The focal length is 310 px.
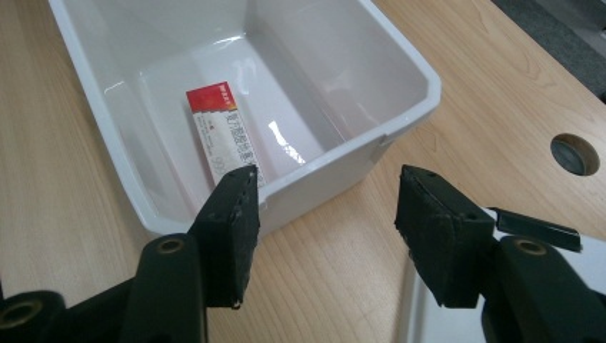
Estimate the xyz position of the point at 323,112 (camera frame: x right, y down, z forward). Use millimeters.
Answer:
(22, -60, 318)

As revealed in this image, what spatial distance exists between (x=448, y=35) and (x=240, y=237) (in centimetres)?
40.5

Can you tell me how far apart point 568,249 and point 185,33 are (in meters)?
0.401

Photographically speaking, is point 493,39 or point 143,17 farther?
point 493,39

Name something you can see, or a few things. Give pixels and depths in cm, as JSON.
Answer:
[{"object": "bin", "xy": [420, 92], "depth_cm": 18.9}, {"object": "box", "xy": [225, 132], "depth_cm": 27.2}]

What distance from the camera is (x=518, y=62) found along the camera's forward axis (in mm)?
371

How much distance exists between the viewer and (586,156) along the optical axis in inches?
13.18

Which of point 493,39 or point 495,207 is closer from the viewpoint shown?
point 495,207

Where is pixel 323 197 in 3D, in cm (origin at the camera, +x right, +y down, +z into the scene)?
(1.7, 2.2, 25.3)

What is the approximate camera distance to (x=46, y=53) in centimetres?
32.8

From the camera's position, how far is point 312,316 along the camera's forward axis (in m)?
0.243

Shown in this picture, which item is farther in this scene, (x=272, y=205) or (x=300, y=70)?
(x=300, y=70)

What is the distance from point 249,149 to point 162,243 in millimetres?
201

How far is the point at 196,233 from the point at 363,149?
4.54 inches

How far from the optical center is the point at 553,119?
34.0 cm

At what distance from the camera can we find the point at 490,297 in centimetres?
6.9

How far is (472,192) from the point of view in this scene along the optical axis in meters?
0.297

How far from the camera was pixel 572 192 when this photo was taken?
1.002 feet
